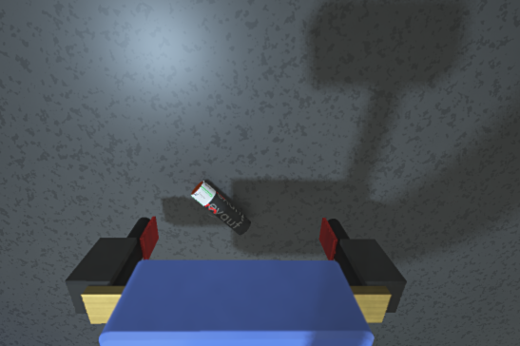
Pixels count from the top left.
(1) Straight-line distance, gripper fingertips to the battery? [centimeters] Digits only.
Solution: 2.7
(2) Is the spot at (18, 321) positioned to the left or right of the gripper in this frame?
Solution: left
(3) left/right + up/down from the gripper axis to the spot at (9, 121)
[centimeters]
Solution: left 15.3; up 6.4
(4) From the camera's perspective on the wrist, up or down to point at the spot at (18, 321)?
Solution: down
